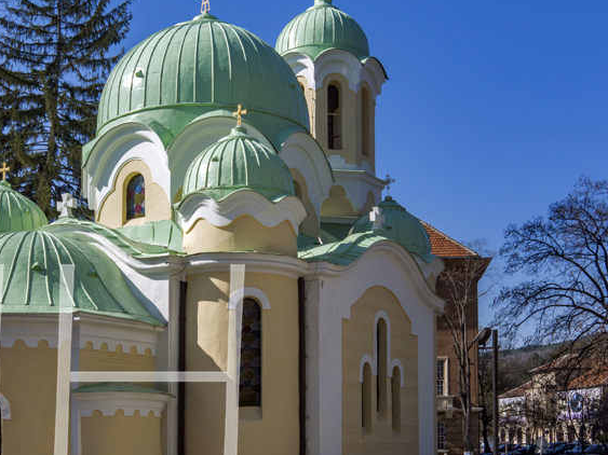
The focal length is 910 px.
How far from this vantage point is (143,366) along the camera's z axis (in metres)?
16.4

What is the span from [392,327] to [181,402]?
544 cm

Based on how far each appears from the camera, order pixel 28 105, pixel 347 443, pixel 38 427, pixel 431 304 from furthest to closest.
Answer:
pixel 28 105 > pixel 431 304 > pixel 347 443 > pixel 38 427

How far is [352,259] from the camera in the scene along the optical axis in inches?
721

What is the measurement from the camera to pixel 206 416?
53.2 ft

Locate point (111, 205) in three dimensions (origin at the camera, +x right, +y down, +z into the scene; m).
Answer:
(-4.16, -0.48, 19.61)

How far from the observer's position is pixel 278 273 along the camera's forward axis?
16.9m

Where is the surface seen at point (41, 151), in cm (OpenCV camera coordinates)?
(-978, -285, 3366)

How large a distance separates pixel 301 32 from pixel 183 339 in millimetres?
10821

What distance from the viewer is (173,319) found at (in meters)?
16.8

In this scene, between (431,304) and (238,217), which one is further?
(431,304)

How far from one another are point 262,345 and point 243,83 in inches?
252

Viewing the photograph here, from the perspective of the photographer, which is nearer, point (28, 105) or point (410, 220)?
point (410, 220)

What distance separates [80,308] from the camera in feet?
50.5

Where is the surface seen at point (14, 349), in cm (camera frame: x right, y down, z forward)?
(-478, 203, 1483)

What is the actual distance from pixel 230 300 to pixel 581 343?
405 inches

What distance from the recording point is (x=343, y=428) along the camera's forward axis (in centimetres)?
1764

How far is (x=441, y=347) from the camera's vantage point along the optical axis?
142 ft

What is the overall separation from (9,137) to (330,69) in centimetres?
1483

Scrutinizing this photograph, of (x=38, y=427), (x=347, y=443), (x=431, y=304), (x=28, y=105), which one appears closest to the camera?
(x=38, y=427)

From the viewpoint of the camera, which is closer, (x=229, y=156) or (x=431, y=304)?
(x=229, y=156)

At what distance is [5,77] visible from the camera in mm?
32958

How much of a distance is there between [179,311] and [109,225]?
3707mm
